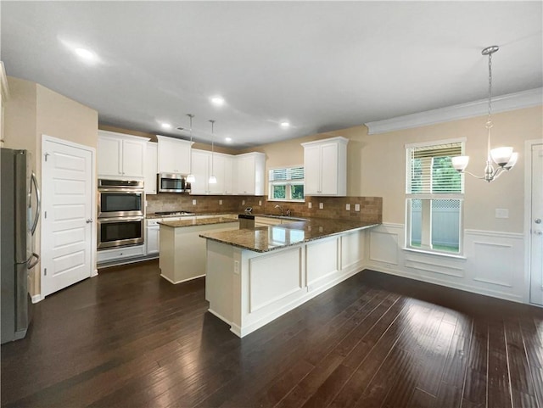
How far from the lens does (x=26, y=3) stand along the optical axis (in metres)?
1.66

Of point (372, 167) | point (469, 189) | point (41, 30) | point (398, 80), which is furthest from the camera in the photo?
point (372, 167)

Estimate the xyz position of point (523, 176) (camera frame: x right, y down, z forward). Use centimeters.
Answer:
(327, -36, 306)

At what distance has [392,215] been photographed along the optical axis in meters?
4.16

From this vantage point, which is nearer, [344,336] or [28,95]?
[344,336]

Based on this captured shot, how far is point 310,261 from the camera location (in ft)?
10.4

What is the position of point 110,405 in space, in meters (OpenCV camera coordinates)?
(-1.03, 1.30, 1.51)

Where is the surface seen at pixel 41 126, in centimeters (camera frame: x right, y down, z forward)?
(-292, -98, 298)

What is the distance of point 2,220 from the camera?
7.08 ft

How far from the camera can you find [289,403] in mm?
1563

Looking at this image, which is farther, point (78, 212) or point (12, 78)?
point (78, 212)

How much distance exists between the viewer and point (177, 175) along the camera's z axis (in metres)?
5.33

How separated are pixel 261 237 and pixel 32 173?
2431mm

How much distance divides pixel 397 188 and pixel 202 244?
3470 mm

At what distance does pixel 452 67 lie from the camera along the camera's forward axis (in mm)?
2439

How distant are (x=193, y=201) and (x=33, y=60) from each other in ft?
13.1

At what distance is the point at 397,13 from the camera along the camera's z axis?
173 centimetres

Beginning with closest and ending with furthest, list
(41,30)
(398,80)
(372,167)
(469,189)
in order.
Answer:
1. (41,30)
2. (398,80)
3. (469,189)
4. (372,167)

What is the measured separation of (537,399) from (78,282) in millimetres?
5119

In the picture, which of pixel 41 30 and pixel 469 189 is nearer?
pixel 41 30

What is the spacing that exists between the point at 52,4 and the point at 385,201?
4631 mm

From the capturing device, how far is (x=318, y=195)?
4.82 m

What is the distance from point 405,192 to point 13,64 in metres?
5.37
